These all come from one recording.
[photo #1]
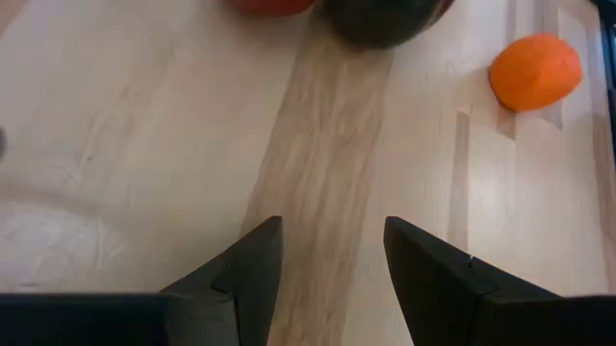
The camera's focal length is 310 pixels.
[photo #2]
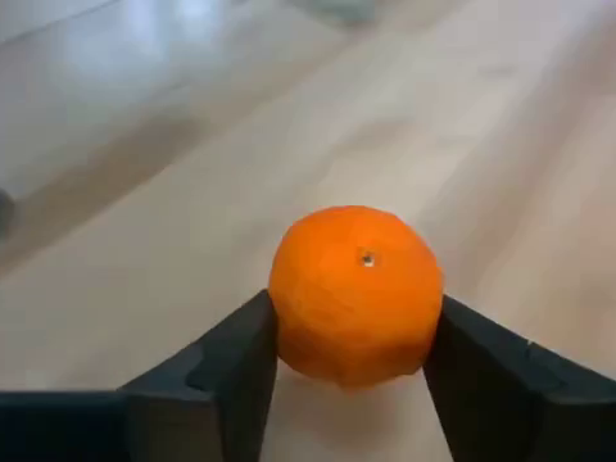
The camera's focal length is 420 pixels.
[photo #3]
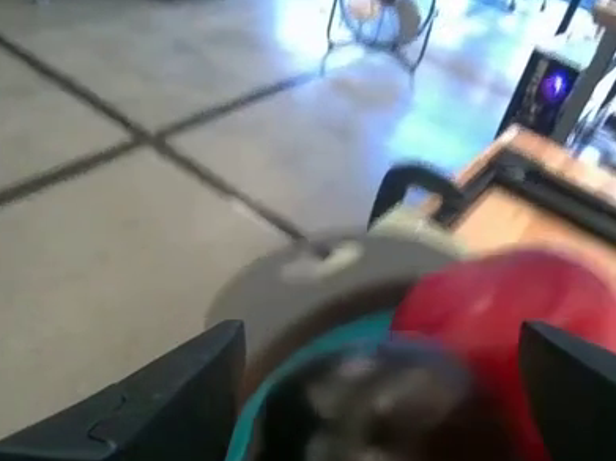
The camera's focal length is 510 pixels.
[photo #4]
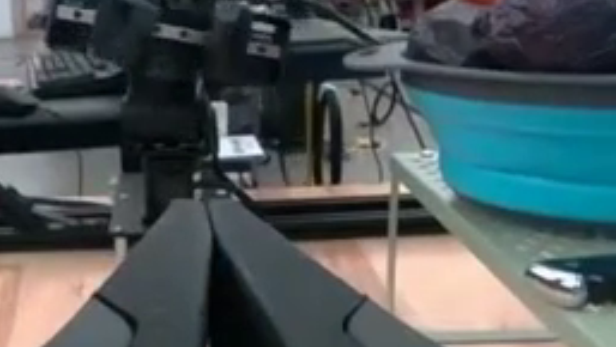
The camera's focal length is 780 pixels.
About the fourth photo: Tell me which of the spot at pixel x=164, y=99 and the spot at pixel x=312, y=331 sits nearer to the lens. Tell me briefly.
Looks like the spot at pixel x=312, y=331.
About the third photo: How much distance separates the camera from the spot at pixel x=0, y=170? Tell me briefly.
1963 mm or so.
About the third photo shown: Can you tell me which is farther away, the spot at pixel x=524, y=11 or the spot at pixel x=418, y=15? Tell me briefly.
The spot at pixel x=524, y=11, by depth.
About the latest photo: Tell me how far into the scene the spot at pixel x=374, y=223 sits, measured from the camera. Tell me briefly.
Roughly 807 mm from the viewpoint.
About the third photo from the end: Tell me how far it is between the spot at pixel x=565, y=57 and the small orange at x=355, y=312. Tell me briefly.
Somewhere around 258 mm.
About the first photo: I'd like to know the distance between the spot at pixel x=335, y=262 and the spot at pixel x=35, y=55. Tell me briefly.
Looks like 123 mm.
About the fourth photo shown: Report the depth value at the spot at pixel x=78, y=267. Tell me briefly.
About 706 mm from the camera.
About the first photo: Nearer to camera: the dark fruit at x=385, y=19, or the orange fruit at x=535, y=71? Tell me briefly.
the dark fruit
